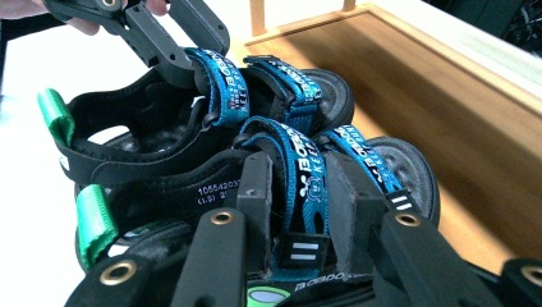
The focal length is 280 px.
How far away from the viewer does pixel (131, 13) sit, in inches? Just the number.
4.9
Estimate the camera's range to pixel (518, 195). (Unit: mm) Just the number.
201
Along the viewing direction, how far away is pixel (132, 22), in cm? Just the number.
12.4
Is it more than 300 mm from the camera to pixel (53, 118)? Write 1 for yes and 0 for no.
0
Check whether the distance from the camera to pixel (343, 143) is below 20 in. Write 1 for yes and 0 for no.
1
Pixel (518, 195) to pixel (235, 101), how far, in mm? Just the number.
217
